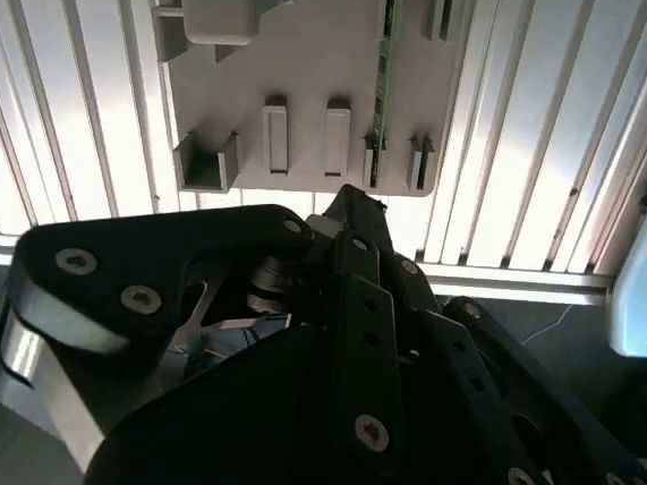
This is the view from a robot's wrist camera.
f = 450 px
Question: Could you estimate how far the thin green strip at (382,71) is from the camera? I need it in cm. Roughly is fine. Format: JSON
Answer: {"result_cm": 31}

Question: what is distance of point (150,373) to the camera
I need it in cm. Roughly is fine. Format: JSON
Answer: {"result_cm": 7}

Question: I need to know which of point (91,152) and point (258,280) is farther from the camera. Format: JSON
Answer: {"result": "point (91,152)"}

